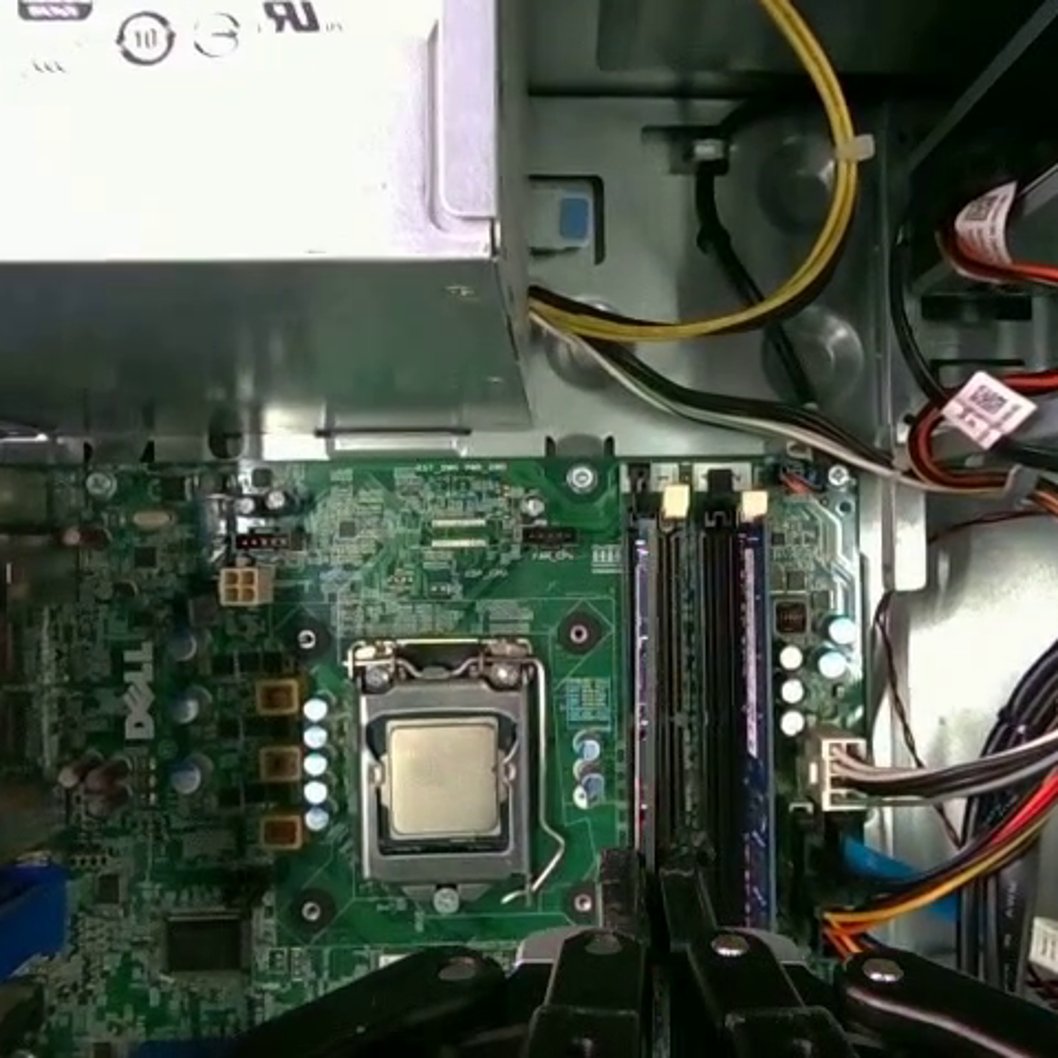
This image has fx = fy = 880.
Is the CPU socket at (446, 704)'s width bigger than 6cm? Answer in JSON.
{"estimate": false}

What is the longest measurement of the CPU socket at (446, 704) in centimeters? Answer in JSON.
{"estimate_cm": 6.5}

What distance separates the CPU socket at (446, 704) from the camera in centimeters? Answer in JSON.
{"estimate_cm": 23.8}

